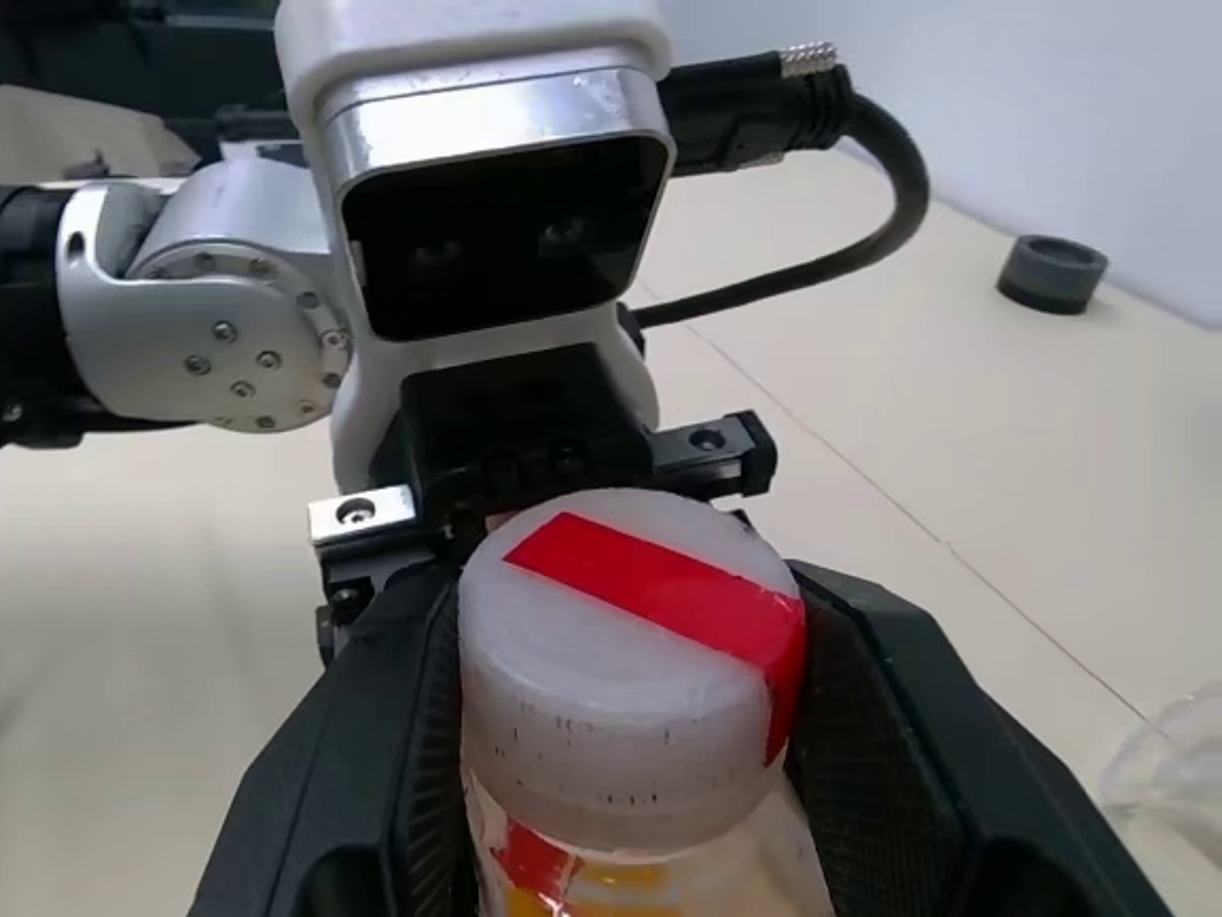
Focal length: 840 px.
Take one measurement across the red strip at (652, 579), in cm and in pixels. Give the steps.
True size ≈ 3.2 cm
Endpoints: (566, 513), (797, 692)
Apparent size = √((797 − 566)² + (692 − 513)²) = 292 px
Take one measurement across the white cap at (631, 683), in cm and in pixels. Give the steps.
True size ≈ 4.1 cm
Endpoints: (631, 490), (631, 850)
Apparent size = 850 − 490 = 360 px
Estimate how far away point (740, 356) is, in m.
0.509
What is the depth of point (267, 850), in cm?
6.0
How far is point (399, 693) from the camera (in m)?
0.071
